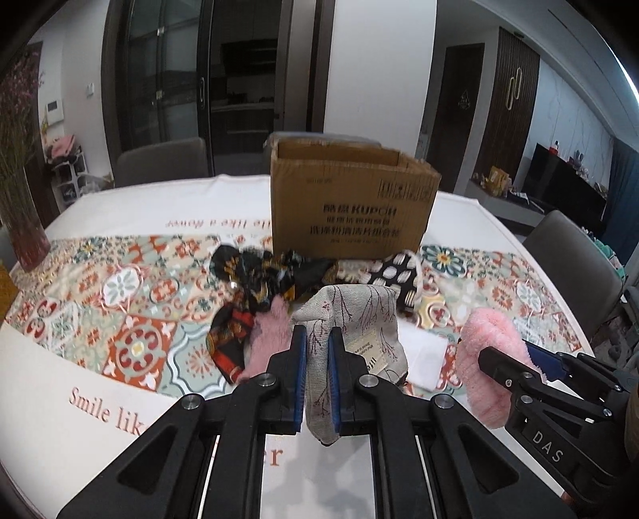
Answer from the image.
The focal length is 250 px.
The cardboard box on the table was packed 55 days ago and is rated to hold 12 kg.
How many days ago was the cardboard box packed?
55 days ago

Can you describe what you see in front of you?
Black grippers are working over a round table with a patterned tile-print runner, where there are several pieces of fabric and a cardboard box, with chairs and a home interior behind.

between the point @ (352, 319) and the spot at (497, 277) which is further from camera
the spot at (497, 277)

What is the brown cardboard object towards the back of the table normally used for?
It is normally used for packing, storing or shipping things.

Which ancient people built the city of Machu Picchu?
The Inca built Machu Picchu.

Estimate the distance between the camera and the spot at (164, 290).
about 0.303 m

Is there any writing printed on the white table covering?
Yes, red words such as "Smile" are printed on it.

